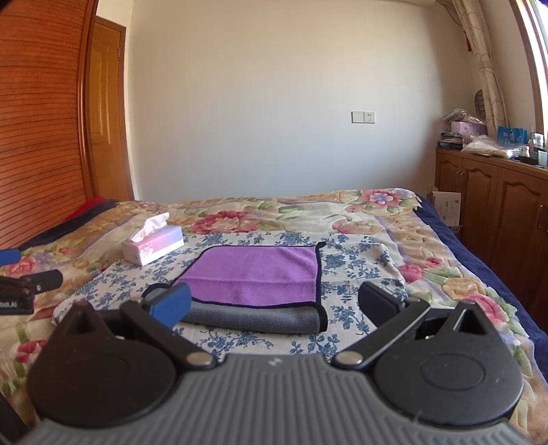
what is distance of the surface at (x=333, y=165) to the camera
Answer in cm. 167.0 centimeters
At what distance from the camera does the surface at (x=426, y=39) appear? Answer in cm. 123.2 centimeters
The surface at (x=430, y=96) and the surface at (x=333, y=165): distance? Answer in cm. 91.5 centimeters
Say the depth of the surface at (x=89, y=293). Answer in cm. 40.2 centimeters
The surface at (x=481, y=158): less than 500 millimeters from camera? no
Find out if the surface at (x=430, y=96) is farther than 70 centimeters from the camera yes
